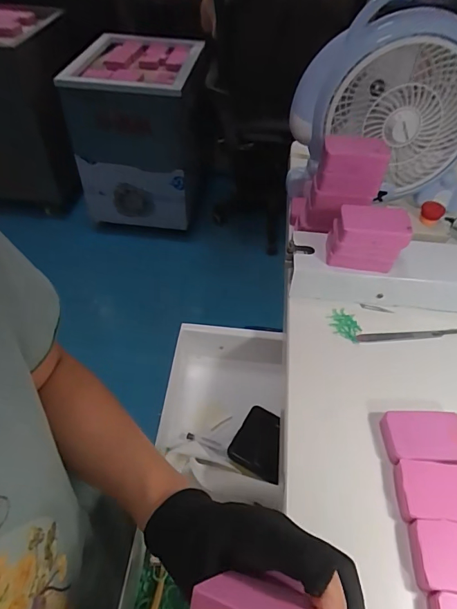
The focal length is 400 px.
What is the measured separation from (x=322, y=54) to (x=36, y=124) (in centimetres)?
128.9

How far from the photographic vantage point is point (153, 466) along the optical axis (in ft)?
1.005

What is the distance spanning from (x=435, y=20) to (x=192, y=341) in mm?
461

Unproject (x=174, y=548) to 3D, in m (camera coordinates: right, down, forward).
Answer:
(-0.035, 0.157, 0.252)

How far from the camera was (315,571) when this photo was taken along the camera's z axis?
0.199 metres

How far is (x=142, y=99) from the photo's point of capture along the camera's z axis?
135.5 cm

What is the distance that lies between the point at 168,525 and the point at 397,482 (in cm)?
19.2

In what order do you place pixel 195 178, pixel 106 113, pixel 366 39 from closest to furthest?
pixel 366 39
pixel 106 113
pixel 195 178

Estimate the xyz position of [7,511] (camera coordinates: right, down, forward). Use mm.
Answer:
(-119, 111, 211)

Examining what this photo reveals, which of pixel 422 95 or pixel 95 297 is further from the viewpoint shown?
pixel 95 297

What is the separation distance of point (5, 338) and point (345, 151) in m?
0.381

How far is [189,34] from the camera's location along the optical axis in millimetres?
1629

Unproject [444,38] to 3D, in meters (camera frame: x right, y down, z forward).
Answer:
(0.247, -0.304, 0.473)

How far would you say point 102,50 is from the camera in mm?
1701

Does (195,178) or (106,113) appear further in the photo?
(195,178)

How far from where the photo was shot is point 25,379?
262 millimetres

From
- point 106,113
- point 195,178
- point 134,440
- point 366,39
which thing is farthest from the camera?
point 195,178

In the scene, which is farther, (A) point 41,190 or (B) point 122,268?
(B) point 122,268

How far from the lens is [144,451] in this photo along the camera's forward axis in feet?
1.041

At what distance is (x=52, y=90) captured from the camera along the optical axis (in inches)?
53.23

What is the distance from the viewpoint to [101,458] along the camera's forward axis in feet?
1.001

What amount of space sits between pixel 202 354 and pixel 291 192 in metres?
0.276

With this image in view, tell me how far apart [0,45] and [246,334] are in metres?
1.564
